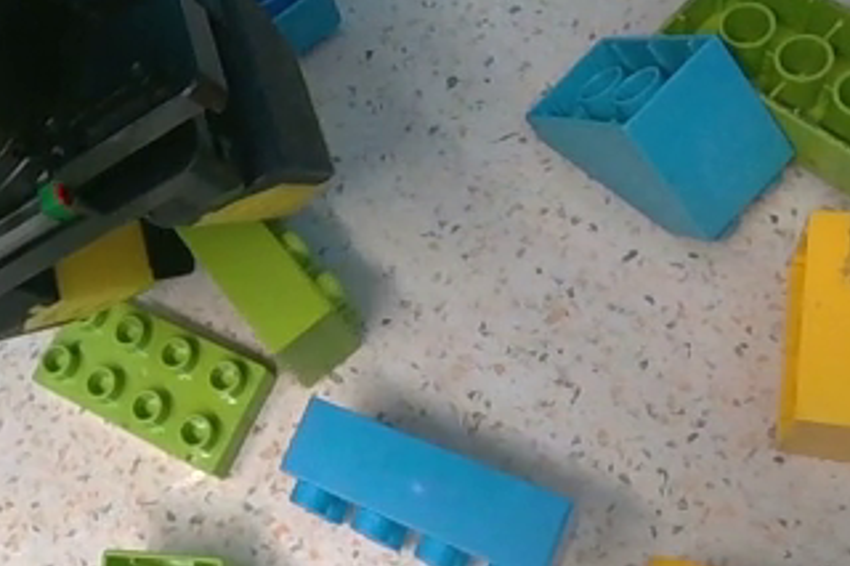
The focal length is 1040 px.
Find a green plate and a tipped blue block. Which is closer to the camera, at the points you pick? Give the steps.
Green plate: pixel (144, 383), depth ≈ 28.2 cm
Tipped blue block: pixel (662, 131), depth ≈ 24.0 cm
Comparison: 24.0 < 28.2
Answer: tipped blue block
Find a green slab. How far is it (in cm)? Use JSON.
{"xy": [822, 70], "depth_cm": 24.7}
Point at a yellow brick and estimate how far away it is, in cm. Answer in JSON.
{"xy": [848, 336], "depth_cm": 21.5}
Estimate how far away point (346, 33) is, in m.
0.32
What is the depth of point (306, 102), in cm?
24.1
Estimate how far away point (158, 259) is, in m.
0.28
